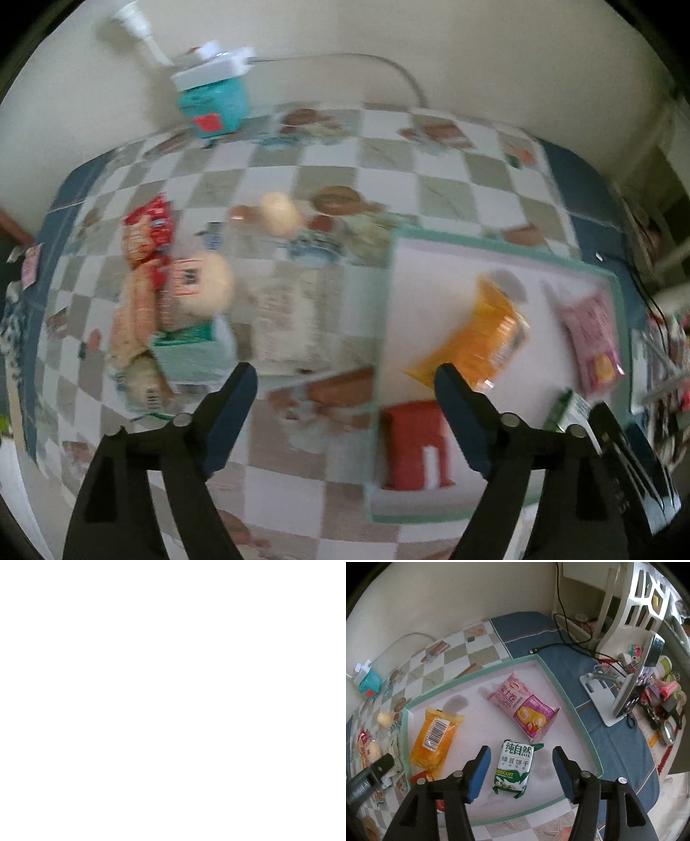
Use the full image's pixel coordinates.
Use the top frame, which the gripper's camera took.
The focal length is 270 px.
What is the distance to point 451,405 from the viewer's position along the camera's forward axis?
0.089m

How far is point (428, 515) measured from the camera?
141 millimetres

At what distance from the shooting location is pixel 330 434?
0.604 feet

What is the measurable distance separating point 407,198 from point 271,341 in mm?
188

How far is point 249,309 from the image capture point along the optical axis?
8.62 inches

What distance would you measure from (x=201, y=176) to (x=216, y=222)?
0.096 metres

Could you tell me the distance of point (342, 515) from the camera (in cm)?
15.9

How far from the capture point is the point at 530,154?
276mm

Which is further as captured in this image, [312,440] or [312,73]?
[312,73]

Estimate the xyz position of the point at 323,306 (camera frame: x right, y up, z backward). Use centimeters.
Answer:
(-1.7, -0.8, -21.9)

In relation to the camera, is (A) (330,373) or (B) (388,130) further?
(B) (388,130)

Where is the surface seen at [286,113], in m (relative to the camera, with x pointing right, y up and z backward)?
(-0.085, 0.268, -0.314)

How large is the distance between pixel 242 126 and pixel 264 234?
0.215 m

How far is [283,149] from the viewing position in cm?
28.5

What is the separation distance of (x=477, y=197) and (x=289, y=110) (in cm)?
29.1

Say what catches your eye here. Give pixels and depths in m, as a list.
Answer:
- red foil packet (416, 444): 0.153 m
- checked tablecloth (388, 173): 0.266 m

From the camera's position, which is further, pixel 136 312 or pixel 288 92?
pixel 288 92

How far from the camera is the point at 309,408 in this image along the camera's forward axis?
0.627ft
